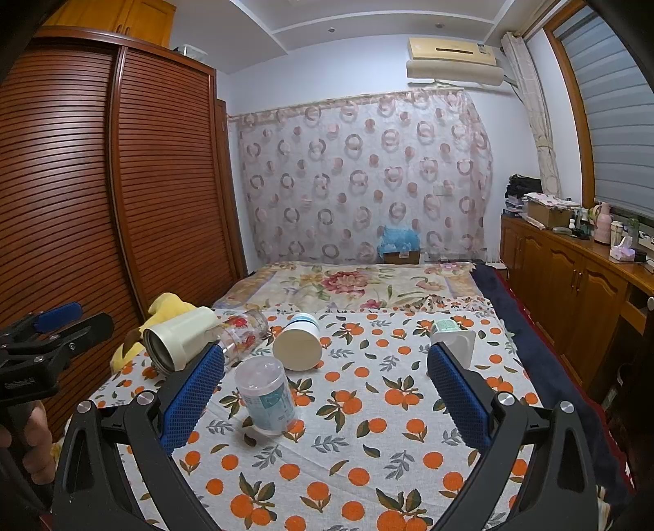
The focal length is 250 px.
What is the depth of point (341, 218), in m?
2.23
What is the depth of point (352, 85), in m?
1.79
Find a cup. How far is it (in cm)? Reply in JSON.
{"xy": [296, 347], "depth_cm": 34.4}
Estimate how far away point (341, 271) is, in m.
1.53
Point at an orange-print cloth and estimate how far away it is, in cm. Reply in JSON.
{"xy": [375, 454], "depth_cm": 20.9}
